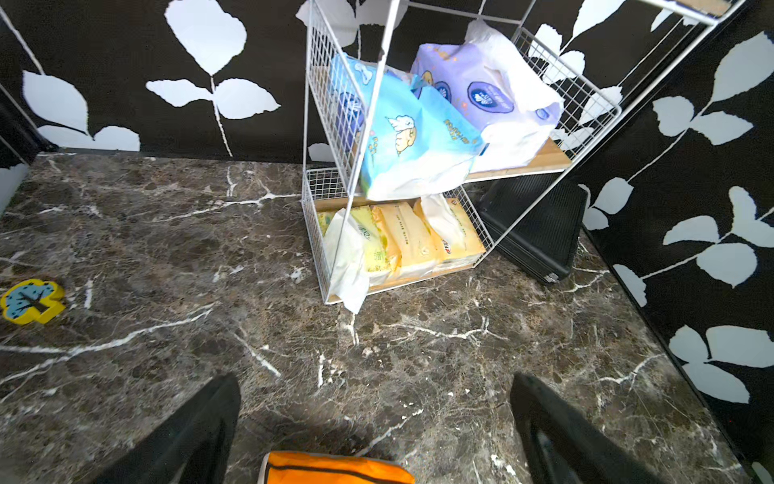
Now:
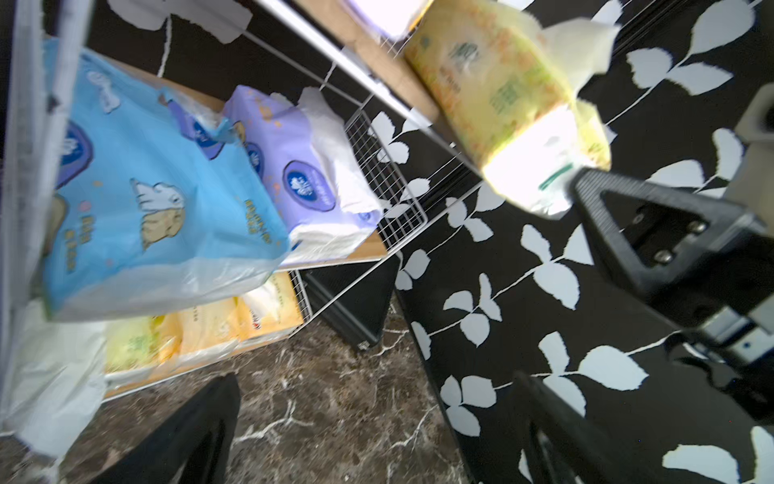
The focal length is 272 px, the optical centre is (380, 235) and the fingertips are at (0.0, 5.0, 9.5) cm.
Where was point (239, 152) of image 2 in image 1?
[432, 90]
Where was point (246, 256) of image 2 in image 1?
[455, 151]
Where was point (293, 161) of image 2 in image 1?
[472, 83]
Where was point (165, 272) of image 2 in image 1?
[413, 163]
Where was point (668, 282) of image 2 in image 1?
out of view
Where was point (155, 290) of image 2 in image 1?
[410, 174]
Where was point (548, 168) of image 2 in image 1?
out of view
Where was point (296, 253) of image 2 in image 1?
[484, 158]
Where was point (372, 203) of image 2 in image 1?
[550, 98]
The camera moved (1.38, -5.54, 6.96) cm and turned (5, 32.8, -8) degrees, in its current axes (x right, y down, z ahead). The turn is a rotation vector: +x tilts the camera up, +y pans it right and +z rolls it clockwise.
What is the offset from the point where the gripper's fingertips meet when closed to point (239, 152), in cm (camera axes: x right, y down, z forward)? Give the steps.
In image 1: (432, 90)
Lens distortion: small
With the camera's turn undone = (432, 90) rotated by (-5, -32.8, 8) degrees = (291, 112)
Parallax in x = 291 − 239 = 52 px
Pixels from centre = 291 − 380 = -89 px
Depth = (focal length × move right − pixels from centre × move ahead) ÷ parallax = (272 × 1.38 − (-89) × 6.96) ÷ 52 = (375.36 − (-619.44)) ÷ 52 = 994.8 ÷ 52 = 19.1 cm
Right of the camera ≈ -9.9 cm
Down from the camera ≈ -5.4 cm
Offset = (right, down, depth) − fingertips = (-9.9, -5.4, 19.1) − (0.0, 5.0, 9.5) = (-9.9, -10.4, 9.6) cm
Between the fingers? no
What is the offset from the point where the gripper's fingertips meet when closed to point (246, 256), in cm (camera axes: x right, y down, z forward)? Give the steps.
In image 1: (455, 151)
Lens distortion: small, but non-square pixels can throw off triangulation
Depth by eye ≈ 15.4 cm
Right of the camera = (x − centre x) × depth ÷ focal length = (246 − 380) × 15.4 ÷ 272 = -7.6 cm
Down from the camera = (y − centre y) × depth ÷ focal length = (256 − 235) × 15.4 ÷ 272 = 1.2 cm
Offset = (right, down, depth) − fingertips = (-7.6, 1.2, 15.4) − (0.0, 5.0, 9.5) = (-7.6, -3.8, 5.9) cm
Between the fingers? no
